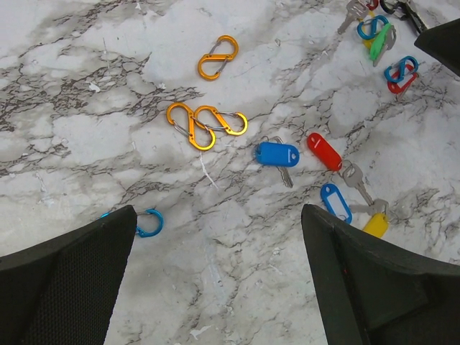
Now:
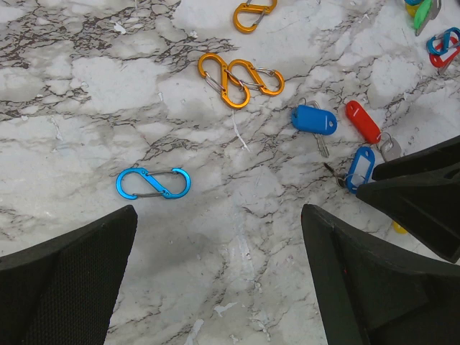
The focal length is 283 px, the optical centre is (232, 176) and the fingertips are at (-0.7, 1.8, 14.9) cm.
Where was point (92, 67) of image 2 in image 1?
[71, 125]
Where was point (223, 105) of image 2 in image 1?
[192, 148]
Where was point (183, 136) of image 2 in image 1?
[156, 180]
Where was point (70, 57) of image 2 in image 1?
[51, 117]
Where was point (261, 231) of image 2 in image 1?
[231, 259]
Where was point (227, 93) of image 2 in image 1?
[194, 137]
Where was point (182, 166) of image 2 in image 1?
[155, 206]
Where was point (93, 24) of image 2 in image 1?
[70, 85]
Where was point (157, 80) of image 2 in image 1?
[129, 131]
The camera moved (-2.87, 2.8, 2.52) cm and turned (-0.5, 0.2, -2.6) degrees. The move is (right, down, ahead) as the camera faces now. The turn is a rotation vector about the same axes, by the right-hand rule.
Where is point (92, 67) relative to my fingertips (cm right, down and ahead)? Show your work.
Same point in image 1: (71, 125)
Lens distortion: small
Corrected for the turn = (71, 125) rotated by (0.5, -0.2, 2.6) degrees = (72, 115)
Shift in y = 115 - 67 = 48 px
Pixels from centre = 115 - 176 = -61 px
Depth = (focal length * move down - pixels from centre * move ahead) / shift = (283 * 2.8 - (-61) * 2.52) / 48 = (792.4 - (-153.72)) / 48 = 946.12 / 48 = 19.7 cm
Right of the camera ≈ -9.9 cm
Down from the camera ≈ -7.6 cm
From the fingertips = (right, down, depth) - fingertips = (-9.9, -7.6, 19.7) - (-0.7, 1.8, 14.9) = (-9.2, -9.4, 4.8) cm
Between the fingers? no
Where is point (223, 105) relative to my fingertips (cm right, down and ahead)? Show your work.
Same point in image 1: (192, 148)
Lens distortion: small
Corrected for the turn = (192, 148) rotated by (0.5, -0.2, 2.6) degrees = (192, 144)
Shift in y = 144 - 105 = 39 px
Pixels from centre = 144 - 176 = -32 px
Depth = (focal length * move down - pixels from centre * move ahead) / shift = (283 * 2.8 - (-32) * 2.52) / 39 = (792.4 - (-80.64)) / 39 = 873.04 / 39 = 22.4 cm
Right of the camera = (x - centre x) * depth / focal length = (223 - 232) * 22.4 / 283 = -0.7 cm
Down from the camera = (y - centre y) * depth / focal length = (105 - 176) * 22.4 / 283 = -5.6 cm
From the fingertips = (right, down, depth) - fingertips = (-0.7, -5.6, 22.4) - (-0.7, 1.8, 14.9) = (0.0, -7.4, 7.5) cm
Between the fingers? no
